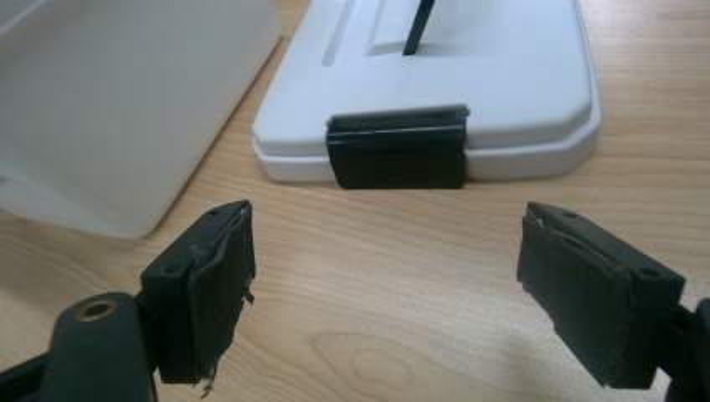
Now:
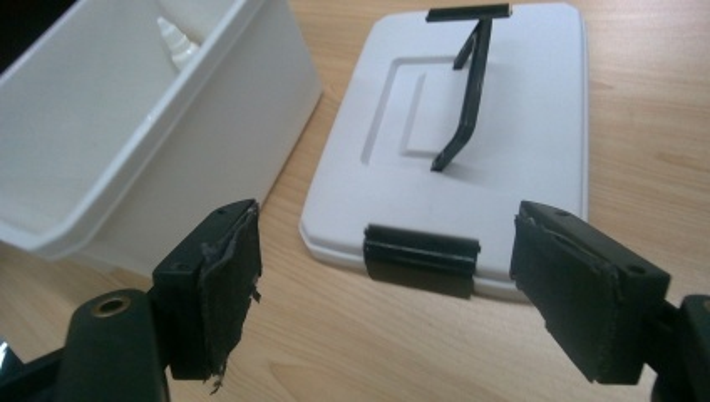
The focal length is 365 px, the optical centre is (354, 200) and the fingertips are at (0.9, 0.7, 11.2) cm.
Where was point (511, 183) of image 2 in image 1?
[497, 49]
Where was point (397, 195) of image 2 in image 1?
[365, 84]
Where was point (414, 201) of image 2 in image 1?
[385, 87]
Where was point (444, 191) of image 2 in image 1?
[419, 71]
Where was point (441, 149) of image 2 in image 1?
[409, 32]
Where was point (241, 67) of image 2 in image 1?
out of view
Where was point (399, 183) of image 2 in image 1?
[367, 74]
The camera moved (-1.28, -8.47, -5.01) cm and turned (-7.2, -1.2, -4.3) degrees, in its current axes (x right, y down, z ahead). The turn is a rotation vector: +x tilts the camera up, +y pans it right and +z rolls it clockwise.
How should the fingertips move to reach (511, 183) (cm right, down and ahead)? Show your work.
Match in image 1: (497, 49)
Lens distortion: small
Corrected for the turn = (497, 49) rotated by (7.2, 1.2, 4.3) degrees = (529, 3)
Parallax in y = 3 − 183 = -180 px
Pixels from centre = 3 − 200 = -197 px
Depth = (focal length × move down − pixels from centre × move ahead) / parallax = (365 × (-8.47) − (-197) × (-5.01)) / (-180) = (-3091.55 − 986.97) / (-180) = -4078.52 / (-180) = 22.7 cm
Right of the camera = (x − centre x) × depth / focal length = (511 − 354) × 22.7 / 365 = 9.8 cm
Down from the camera = (y − centre y) × depth / focal length = (183 − 200) × 22.7 / 365 = -1.1 cm
From the fingertips = (right, down, depth) − fingertips = (9.8, -1.1, 22.7) − (0.9, 0.7, 11.2) = (8.9, -1.8, 11.5) cm
Would the fingertips close on that exact spot? no
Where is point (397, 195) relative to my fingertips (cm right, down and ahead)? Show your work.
Match in image 1: (365, 84)
Lens distortion: small
Corrected for the turn = (365, 84) rotated by (7.2, 1.2, 4.3) degrees = (384, 33)
Parallax in y = 33 − 195 = -162 px
Pixels from centre = 33 − 200 = -167 px
Depth = (focal length × move down − pixels from centre × move ahead) / parallax = (365 × (-8.47) − (-167) × (-5.01)) / (-162) = (-3091.55 − 836.67) / (-162) = -3928.22 / (-162) = 24.2 cm
Right of the camera = (x − centre x) × depth / focal length = (397 − 354) × 24.2 / 365 = 2.9 cm
Down from the camera = (y − centre y) × depth / focal length = (195 − 200) × 24.2 / 365 = -0.3 cm
From the fingertips = (right, down, depth) − fingertips = (2.9, -0.3, 24.2) − (0.9, 0.7, 11.2) = (2.0, -1.0, 13.0) cm
Would the fingertips close on that exact spot? no
